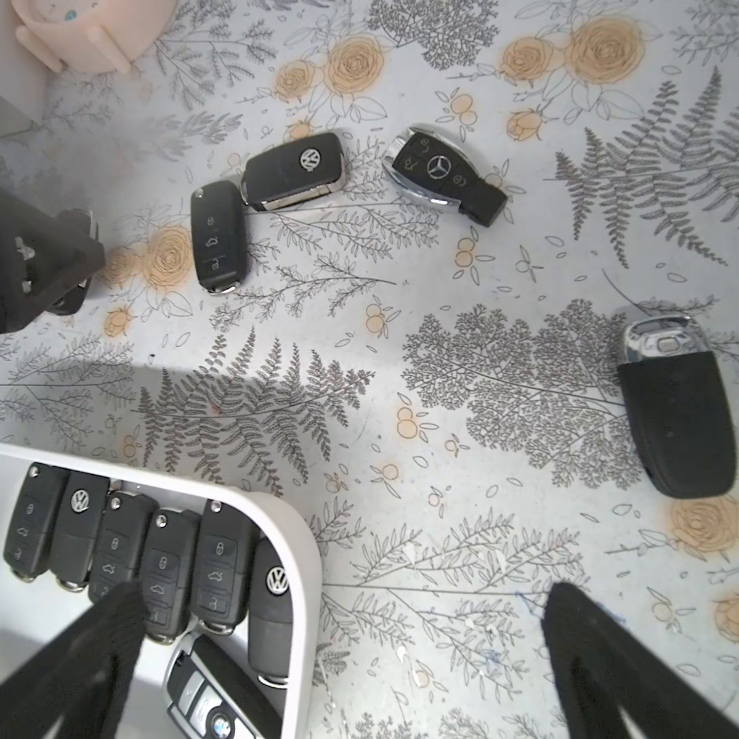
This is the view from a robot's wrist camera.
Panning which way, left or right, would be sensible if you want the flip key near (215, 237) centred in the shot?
Left.
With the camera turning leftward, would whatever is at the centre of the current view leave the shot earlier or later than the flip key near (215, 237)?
Earlier.
